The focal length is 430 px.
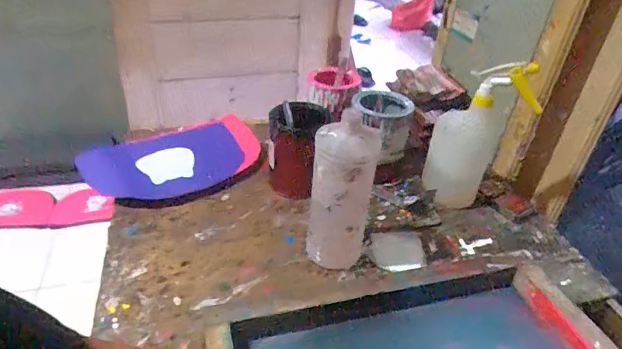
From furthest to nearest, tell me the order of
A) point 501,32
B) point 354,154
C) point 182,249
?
point 501,32
point 182,249
point 354,154

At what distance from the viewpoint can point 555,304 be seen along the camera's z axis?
560 mm

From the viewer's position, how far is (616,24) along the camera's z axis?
691mm

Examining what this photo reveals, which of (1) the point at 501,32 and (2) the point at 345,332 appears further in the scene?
(1) the point at 501,32

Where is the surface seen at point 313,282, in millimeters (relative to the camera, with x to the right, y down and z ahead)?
(3, 155, 620)

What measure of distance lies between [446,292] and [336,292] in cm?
15.5

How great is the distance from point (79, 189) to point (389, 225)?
1.39 meters

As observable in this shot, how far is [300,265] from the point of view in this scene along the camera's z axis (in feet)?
2.08

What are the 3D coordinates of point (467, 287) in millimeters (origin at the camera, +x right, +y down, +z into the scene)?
(210, 152, 580)

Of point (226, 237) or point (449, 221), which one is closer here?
point (226, 237)

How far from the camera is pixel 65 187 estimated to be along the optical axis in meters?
1.68

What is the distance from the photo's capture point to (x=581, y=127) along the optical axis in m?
0.79

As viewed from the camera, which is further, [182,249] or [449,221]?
[449,221]

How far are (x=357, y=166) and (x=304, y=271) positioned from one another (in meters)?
0.20

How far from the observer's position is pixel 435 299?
568 millimetres

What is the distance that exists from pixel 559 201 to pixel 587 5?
37.6cm

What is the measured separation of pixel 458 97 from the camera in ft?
3.13

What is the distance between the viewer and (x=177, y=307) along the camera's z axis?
0.56 meters

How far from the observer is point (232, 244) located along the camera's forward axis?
65.4 centimetres

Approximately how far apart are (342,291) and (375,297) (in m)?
0.05

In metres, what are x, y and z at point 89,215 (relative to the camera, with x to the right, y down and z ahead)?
(-0.867, 0.161, 1.691)

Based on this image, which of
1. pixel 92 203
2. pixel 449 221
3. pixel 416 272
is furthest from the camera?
pixel 92 203

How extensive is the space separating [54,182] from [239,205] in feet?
4.46
